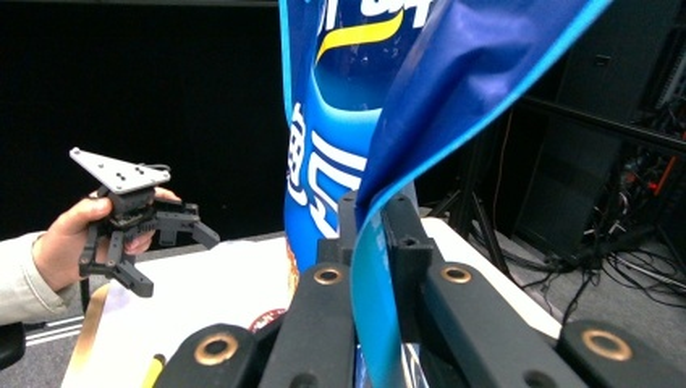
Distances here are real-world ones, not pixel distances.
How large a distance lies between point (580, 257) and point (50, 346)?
6.593 ft

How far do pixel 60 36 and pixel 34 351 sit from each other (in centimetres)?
98.7

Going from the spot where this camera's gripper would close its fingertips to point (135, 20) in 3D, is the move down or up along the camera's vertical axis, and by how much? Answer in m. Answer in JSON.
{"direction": "up", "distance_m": 0.481}

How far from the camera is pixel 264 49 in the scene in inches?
43.94

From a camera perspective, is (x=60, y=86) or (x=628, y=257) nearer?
(x=60, y=86)

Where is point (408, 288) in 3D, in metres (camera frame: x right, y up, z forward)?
(0.014, -0.020, 0.076)

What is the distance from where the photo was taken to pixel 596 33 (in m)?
1.224

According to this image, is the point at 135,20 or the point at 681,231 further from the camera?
the point at 681,231

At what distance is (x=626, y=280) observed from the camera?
4.961 feet

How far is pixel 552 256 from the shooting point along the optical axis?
62.09 inches

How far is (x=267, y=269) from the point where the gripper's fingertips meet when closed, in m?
0.445

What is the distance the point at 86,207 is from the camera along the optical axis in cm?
36.3

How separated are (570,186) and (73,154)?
1625mm

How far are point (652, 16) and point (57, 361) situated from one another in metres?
2.167

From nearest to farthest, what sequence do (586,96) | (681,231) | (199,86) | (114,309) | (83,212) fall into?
(83,212) < (114,309) < (199,86) < (586,96) < (681,231)

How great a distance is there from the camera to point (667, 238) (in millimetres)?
1592

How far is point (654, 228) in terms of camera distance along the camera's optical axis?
1.671 meters

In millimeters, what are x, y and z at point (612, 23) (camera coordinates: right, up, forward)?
(913, 578, 1182)

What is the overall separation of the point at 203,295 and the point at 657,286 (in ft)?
6.038

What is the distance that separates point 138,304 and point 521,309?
1.697 ft

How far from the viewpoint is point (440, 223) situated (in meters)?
0.674

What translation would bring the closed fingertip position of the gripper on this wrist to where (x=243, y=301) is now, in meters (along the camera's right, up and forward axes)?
(-0.142, -0.138, 0.359)

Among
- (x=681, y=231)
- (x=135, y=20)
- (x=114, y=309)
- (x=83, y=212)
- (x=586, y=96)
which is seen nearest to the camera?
(x=83, y=212)

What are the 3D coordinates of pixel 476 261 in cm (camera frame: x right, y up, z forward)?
(21.9, -11.0, 57.3)

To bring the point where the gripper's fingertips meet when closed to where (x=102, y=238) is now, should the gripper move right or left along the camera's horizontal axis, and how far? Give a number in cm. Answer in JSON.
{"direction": "left", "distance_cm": 26.3}

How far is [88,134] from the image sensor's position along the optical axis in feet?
3.411
